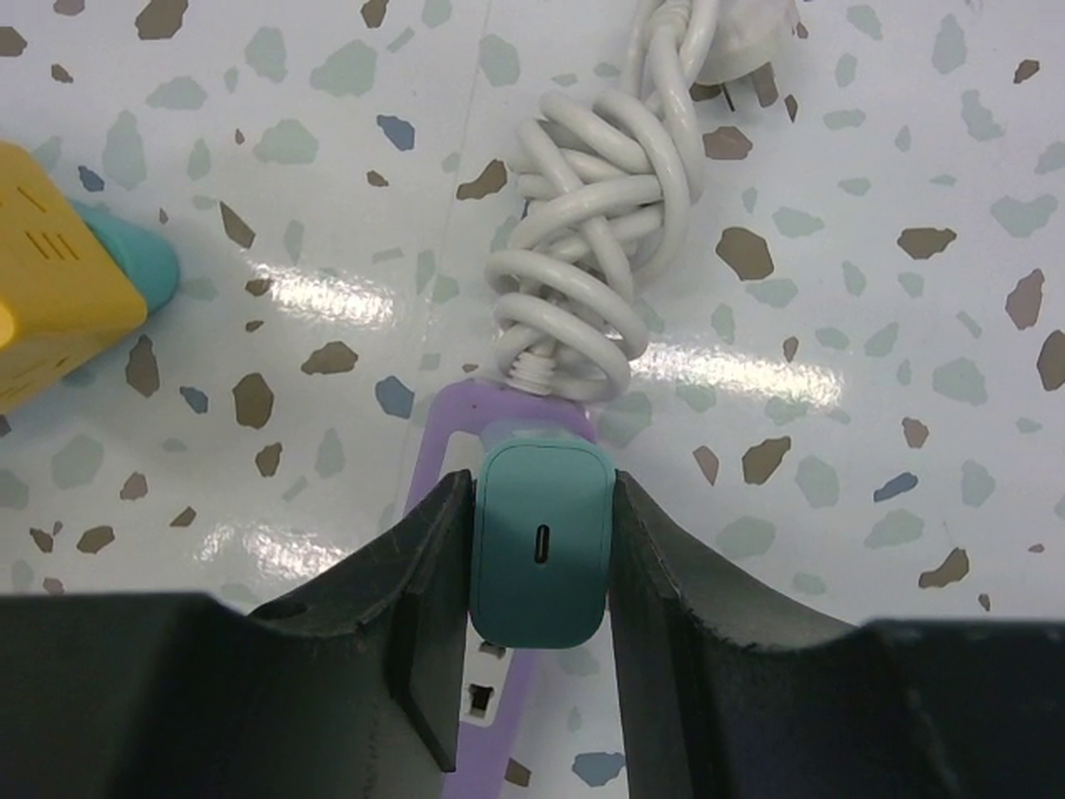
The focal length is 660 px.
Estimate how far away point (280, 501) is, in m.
0.23
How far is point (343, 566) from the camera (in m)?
0.09
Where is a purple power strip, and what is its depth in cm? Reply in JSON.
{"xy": [468, 406], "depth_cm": 18.4}
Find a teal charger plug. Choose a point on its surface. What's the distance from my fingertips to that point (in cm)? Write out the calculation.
Where the fingertips would meet: at (539, 488), depth ~ 14.9 cm
Teal charger plug: at (544, 490), depth ~ 12.7 cm
Ahead = object depth - fingertip depth = 12.7 - 14.9 = -2.2 cm
Right of the fingertips ~ 0.1 cm
Down from the fingertips ~ -0.2 cm
Total distance = sqrt(ahead**2 + right**2 + down**2) = sqrt((-2.2)**2 + 0.1**2 + (-0.2)**2) = 2.2 cm
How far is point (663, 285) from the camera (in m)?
0.22
